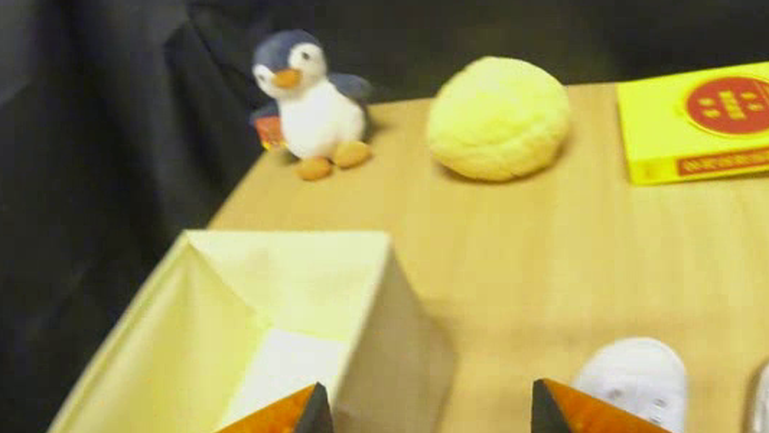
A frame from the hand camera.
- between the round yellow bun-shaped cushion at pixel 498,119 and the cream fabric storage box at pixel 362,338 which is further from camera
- The round yellow bun-shaped cushion.
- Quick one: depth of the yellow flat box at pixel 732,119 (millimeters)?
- The depth is 417 millimeters.
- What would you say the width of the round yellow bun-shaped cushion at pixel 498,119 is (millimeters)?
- Looks like 156 millimeters.
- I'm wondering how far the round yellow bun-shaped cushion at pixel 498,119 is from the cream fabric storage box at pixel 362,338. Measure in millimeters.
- Around 317 millimeters.
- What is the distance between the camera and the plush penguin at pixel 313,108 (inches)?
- About 23.8 inches from the camera.
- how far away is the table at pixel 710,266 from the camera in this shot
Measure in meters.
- Estimated at 0.356 meters.
